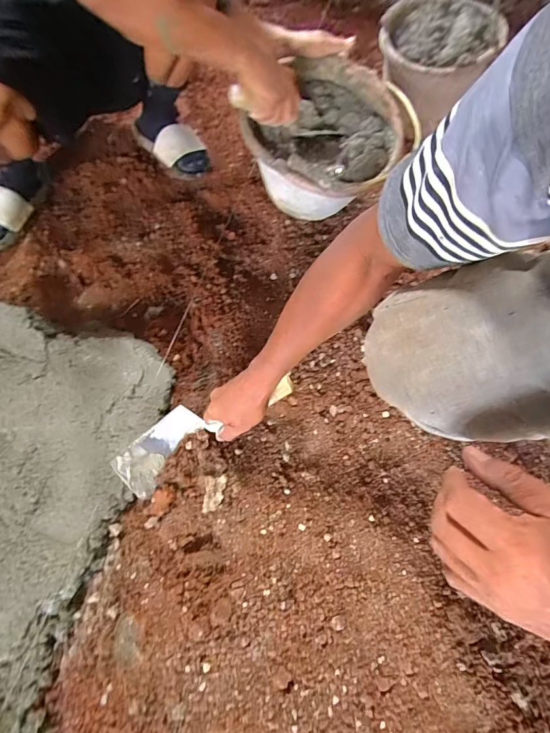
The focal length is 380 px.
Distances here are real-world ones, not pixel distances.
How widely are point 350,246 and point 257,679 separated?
0.547 meters

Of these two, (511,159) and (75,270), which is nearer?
(511,159)

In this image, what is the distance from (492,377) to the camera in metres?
0.272

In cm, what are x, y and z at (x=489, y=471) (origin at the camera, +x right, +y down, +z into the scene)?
(14.5, 7.1, 25.5)

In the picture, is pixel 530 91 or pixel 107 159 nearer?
pixel 530 91

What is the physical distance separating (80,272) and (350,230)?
59.5cm

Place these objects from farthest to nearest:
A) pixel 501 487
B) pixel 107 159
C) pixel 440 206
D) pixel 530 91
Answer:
pixel 107 159
pixel 440 206
pixel 501 487
pixel 530 91

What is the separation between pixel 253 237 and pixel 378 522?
0.612 metres

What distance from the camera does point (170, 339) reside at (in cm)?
71.9

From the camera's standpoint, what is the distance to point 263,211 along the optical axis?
839 mm

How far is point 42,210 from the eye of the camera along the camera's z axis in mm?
809

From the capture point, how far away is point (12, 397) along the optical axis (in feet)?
2.045

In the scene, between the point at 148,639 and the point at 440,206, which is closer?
the point at 440,206

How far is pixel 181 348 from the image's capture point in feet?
2.294

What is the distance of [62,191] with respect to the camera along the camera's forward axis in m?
0.844

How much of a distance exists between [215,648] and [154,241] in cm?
73.2

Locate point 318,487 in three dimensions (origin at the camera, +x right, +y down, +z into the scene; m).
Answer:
(0.067, 0.187, 0.581)

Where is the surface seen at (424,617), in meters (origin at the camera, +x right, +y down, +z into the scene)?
(0.200, 0.337, 0.504)

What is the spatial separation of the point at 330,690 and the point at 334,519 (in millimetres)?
202

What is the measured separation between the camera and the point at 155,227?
0.824 m

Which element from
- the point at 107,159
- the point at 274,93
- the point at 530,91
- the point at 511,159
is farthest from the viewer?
the point at 107,159

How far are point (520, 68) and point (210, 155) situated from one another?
0.839 meters

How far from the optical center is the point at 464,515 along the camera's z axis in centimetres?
23.4
